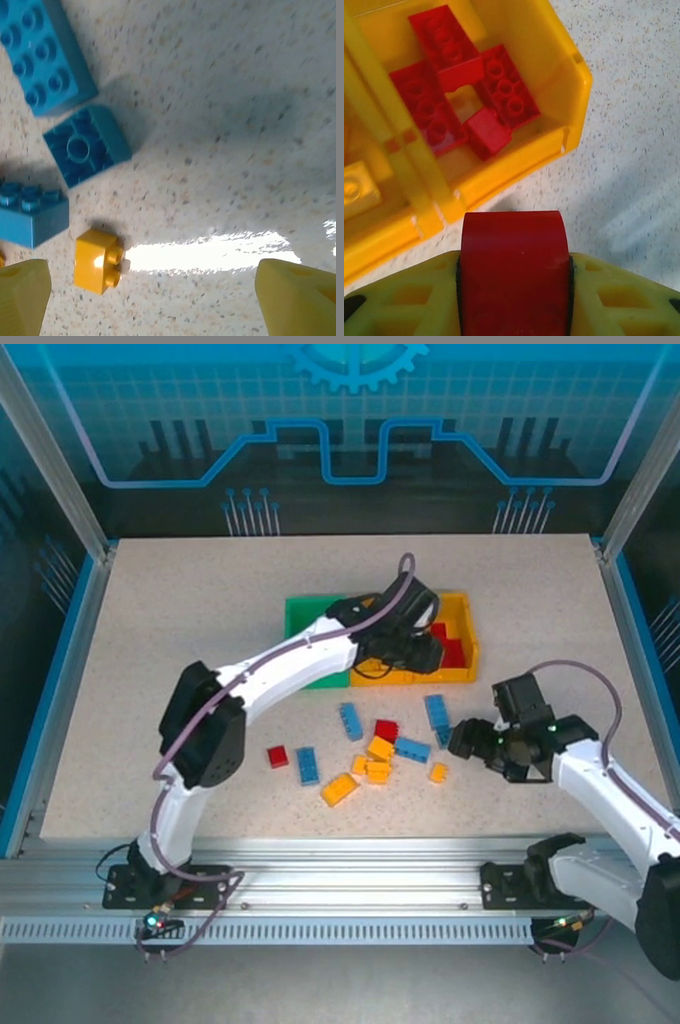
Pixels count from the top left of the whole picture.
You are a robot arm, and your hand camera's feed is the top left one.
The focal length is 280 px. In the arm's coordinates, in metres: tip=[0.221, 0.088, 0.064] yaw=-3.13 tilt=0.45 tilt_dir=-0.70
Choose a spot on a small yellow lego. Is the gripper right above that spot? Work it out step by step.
Small yellow lego: at (98, 260)
Going straight down, the gripper lands at: (188, 219)
Offset right in the image ≈ -0.046 m
Offset up in the image ≈ -0.024 m
Image right, in the arm's axes = (cos(yaw), sin(yaw)) = (cos(-3.13), sin(-3.13)) = (-1.000, -0.012)
Image up, in the arm's axes = (-sin(yaw), cos(yaw)) = (0.012, -1.000)
Move = offset right × image right + offset up × image up = -0.046 × (-1.000, -0.012) + (-0.024) × (0.012, -1.000) = (0.046, 0.025) m
Goal = tip + move = (0.221, 0.088) + (0.046, 0.025) = (0.267, 0.113) m
Distance to move = √(0.046² + 0.025²) = 0.052 m
Lined up (within 0.02 m)? 0.052 ≥ 0.02, so no
